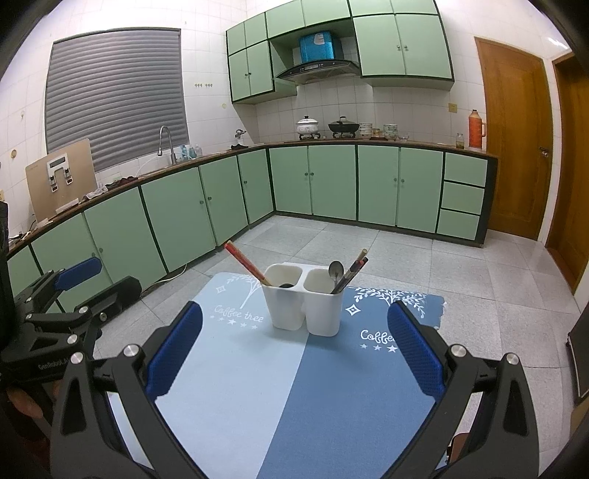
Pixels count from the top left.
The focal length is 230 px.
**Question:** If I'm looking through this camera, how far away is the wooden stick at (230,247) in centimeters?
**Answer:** 35.8 cm.

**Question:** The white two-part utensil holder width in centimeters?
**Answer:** Approximately 14.2 cm.

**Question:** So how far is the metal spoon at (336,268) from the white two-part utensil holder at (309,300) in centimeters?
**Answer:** Estimated: 7.7 cm.

